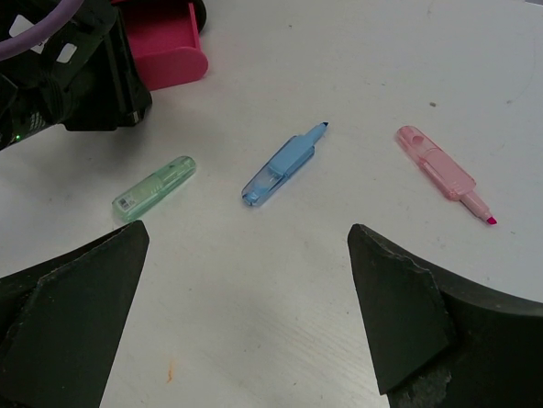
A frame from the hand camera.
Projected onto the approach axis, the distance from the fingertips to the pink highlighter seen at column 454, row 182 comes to 11.8 centimetres.
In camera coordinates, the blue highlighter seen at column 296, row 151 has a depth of 33.6 centimetres.
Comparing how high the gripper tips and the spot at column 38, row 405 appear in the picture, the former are higher.
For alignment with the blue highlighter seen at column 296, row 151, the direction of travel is right.
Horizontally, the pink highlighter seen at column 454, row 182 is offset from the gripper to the right.
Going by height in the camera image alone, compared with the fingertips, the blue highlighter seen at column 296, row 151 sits higher.
